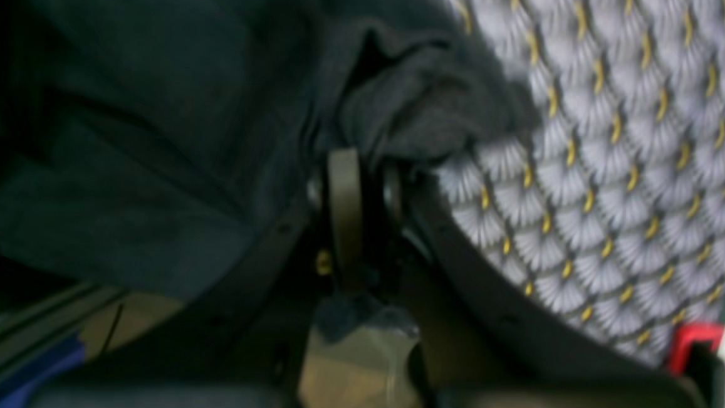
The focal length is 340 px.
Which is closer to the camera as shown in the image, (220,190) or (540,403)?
(540,403)

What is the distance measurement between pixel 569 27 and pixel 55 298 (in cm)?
46.8

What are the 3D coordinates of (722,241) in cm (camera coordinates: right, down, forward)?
(21.9, 2.3, 20.3)

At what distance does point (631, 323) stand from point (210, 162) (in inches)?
10.37

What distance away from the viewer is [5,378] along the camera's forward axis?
0.954ft

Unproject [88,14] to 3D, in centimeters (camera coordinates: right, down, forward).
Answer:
(-12.5, -8.7, 15.6)

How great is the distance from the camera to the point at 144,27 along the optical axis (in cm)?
15.6

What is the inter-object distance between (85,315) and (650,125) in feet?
1.702

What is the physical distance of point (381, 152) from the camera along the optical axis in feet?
0.342

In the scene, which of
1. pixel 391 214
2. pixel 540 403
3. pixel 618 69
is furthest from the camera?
pixel 618 69

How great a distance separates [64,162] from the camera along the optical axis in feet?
0.574

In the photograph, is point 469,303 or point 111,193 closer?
point 469,303

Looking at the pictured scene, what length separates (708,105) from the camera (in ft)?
0.618

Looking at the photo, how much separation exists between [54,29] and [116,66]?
0.122ft

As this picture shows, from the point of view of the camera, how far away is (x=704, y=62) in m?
0.184

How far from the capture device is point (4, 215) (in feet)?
0.623

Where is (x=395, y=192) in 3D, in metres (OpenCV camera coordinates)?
(0.009, -0.003, 0.095)

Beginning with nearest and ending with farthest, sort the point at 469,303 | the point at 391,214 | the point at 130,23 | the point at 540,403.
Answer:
the point at 540,403 → the point at 469,303 → the point at 391,214 → the point at 130,23

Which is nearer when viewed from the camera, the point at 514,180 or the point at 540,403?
the point at 540,403

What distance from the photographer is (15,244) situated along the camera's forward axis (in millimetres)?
191

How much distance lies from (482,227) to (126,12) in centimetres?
20.8

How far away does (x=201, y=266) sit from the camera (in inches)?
6.97

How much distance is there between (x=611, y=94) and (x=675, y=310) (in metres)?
0.141
